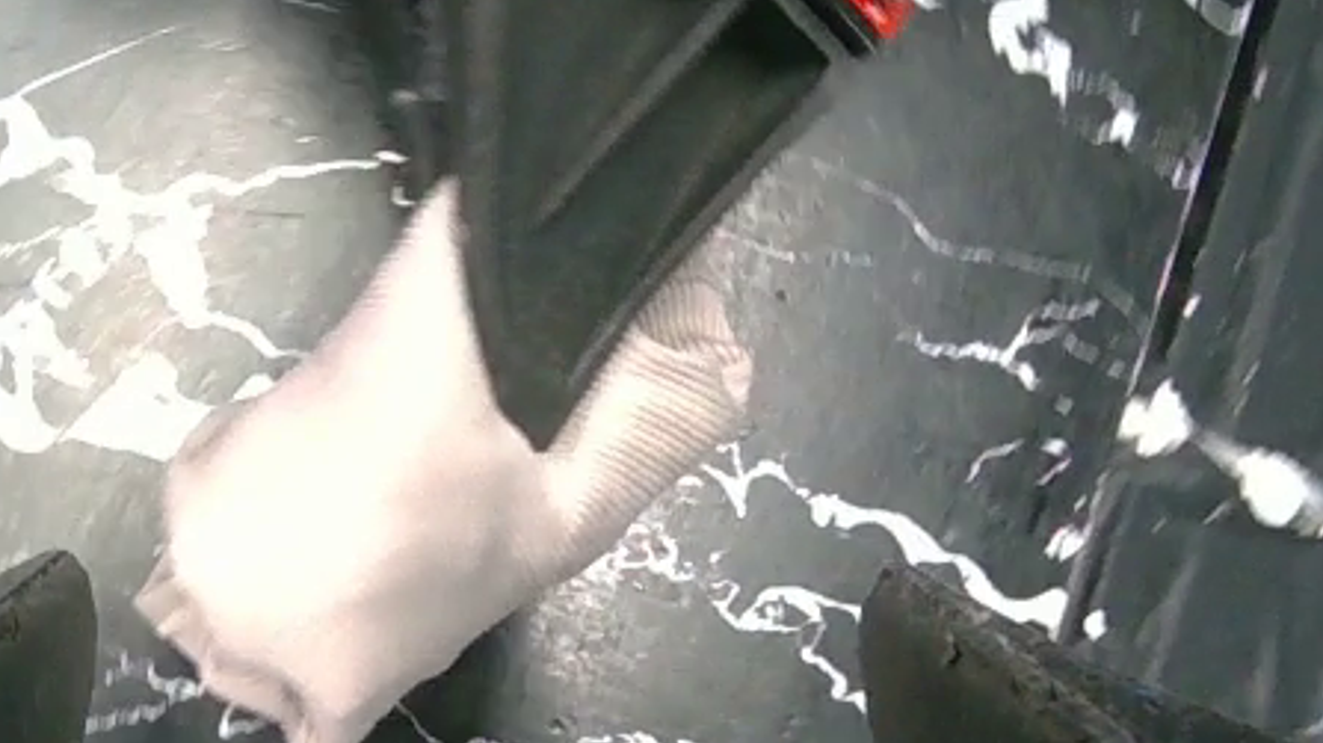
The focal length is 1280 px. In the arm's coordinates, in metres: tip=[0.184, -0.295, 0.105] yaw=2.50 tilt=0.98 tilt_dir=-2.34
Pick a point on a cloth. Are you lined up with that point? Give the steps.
Cloth: at (374, 519)
Spot straight below the gripper: (432, 575)
Offset right in the image ≈ -0.009 m
Offset up in the image ≈ 0.008 m
Image right, in the arm's axes = (cos(yaw), sin(yaw)) = (cos(2.50), sin(2.50)) = (-0.801, 0.598)
Image up, in the arm's axes = (-sin(yaw), cos(yaw)) = (-0.598, -0.801)
Move = offset right · image right + offset up · image up = -0.009 · (-0.801, 0.598) + 0.008 · (-0.598, -0.801) = (0.002, -0.012) m
New position = tip + move = (0.184, -0.295) + (0.002, -0.012) = (0.186, -0.307) m
Length of the move = √(0.002² + (-0.012)²) = 0.012 m
Lined up (within 0.02 m)? 0.012 < 0.02, so yes
